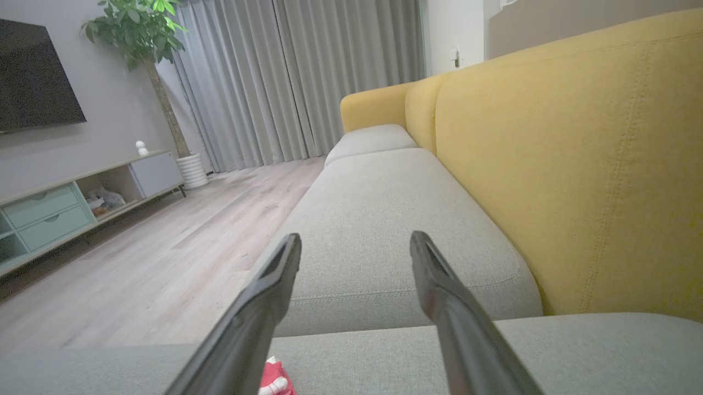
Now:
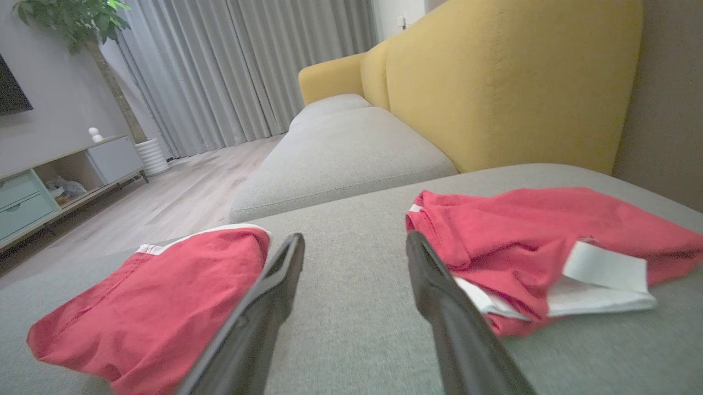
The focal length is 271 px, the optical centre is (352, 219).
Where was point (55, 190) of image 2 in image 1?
[95, 201]
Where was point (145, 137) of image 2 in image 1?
[188, 152]
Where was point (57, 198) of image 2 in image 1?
[95, 209]
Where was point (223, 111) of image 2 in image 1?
[264, 130]
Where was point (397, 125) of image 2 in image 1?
[449, 189]
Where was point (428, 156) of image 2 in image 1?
[497, 259]
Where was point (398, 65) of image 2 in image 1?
[453, 111]
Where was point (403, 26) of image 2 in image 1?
[455, 60]
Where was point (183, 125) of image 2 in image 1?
[226, 142]
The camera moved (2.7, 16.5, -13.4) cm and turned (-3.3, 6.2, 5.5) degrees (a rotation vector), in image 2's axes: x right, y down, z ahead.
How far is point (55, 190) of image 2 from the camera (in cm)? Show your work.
Match in image 1: (95, 201)
Lens distortion: too large to triangulate
Depth ≈ 193.1 cm
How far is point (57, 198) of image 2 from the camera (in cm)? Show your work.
Match in image 1: (95, 209)
Lens distortion: too large to triangulate
Depth ≈ 192.1 cm
